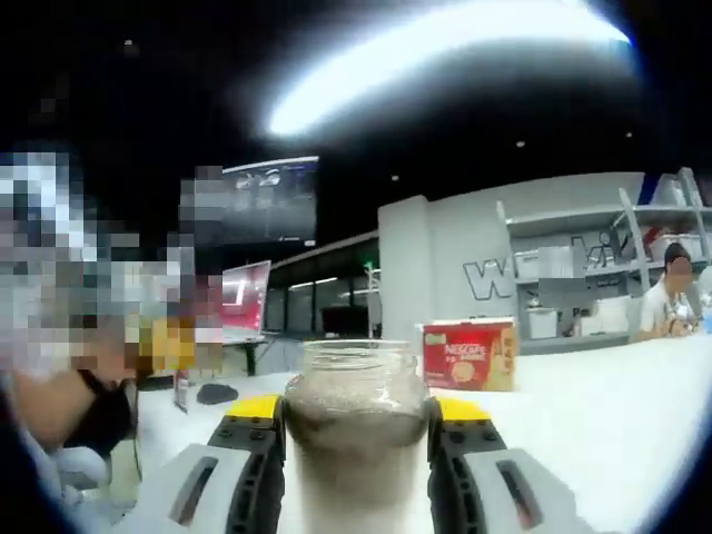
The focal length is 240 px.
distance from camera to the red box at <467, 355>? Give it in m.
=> 0.51 m or so.
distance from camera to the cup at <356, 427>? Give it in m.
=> 0.08 m or so.
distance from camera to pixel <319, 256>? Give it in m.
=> 4.72 m or so.
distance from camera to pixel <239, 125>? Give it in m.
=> 1.64 m or so.
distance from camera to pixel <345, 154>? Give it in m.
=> 2.24 m or so.
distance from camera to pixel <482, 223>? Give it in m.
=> 2.51 m or so.
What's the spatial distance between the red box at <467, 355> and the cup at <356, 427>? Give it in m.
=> It comes to 0.52 m.
